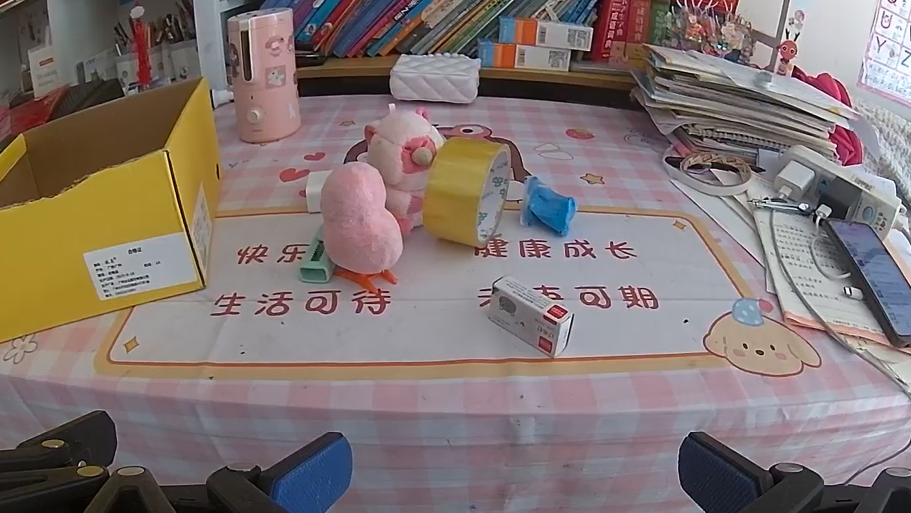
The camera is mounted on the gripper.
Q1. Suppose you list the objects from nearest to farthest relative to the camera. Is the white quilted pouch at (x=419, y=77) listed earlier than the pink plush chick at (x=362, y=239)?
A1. no

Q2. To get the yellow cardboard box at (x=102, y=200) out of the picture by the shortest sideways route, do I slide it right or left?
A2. left

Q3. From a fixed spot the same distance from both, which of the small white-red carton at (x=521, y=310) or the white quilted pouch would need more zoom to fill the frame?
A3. the small white-red carton

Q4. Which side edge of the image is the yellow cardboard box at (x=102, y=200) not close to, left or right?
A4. right

